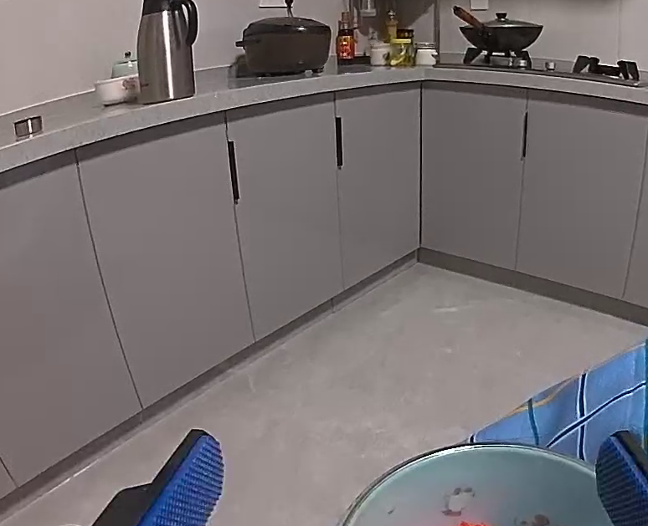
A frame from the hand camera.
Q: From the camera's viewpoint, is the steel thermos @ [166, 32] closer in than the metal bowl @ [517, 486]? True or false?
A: false
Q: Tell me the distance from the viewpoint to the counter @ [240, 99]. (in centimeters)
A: 119.2 centimeters.
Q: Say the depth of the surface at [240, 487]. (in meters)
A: It's about 1.072 meters away.
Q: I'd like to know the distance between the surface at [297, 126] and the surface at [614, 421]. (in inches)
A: Best guess: 46.2 inches.
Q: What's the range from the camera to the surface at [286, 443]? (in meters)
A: The surface at [286, 443] sits about 1.195 meters away.
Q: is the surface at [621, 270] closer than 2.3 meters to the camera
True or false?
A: true
